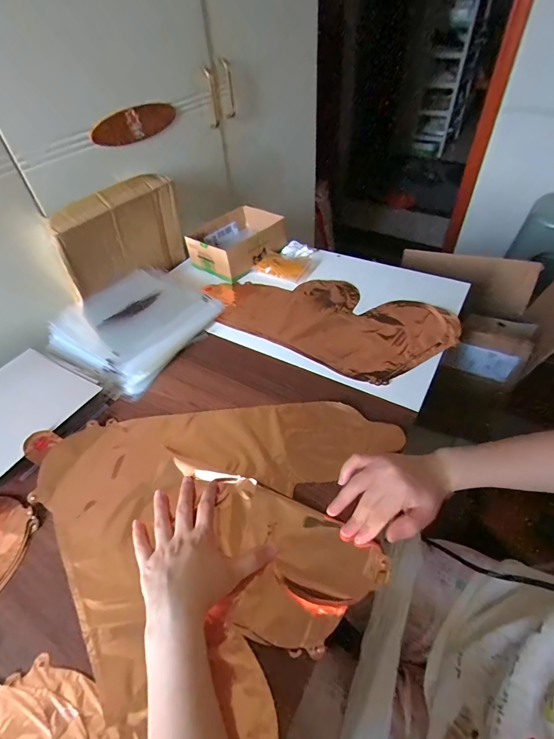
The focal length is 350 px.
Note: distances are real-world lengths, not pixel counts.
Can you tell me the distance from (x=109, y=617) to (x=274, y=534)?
0.17 metres

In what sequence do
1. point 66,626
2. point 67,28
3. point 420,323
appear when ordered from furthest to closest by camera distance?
point 67,28, point 420,323, point 66,626

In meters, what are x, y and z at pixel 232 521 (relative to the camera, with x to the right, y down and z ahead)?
(-0.049, 0.169, 0.394)

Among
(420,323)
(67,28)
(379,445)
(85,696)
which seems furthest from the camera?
(67,28)

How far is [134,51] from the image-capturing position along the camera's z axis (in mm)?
715

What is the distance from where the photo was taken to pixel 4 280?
64.0 centimetres

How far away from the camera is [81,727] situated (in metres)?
0.29

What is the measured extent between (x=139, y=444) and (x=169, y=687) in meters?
0.27

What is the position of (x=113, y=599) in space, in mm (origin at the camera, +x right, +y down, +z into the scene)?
(-161, 228, 350)

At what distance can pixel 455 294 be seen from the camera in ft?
2.40

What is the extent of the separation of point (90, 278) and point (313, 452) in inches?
19.63

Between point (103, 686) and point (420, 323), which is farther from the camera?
point (420, 323)

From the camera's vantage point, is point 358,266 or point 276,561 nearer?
point 276,561

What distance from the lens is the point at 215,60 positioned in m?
0.74

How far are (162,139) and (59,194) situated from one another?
233mm

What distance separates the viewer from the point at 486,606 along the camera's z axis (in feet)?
1.48

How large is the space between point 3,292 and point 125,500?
1.584 ft

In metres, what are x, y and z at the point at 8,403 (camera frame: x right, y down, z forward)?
(-0.384, 0.049, 0.506)

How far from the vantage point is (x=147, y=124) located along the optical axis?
2.181 feet

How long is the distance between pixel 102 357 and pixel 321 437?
366 millimetres

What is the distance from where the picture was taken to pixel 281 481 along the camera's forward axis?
0.42m

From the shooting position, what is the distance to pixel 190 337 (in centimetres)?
60.3

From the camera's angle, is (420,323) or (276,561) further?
(420,323)
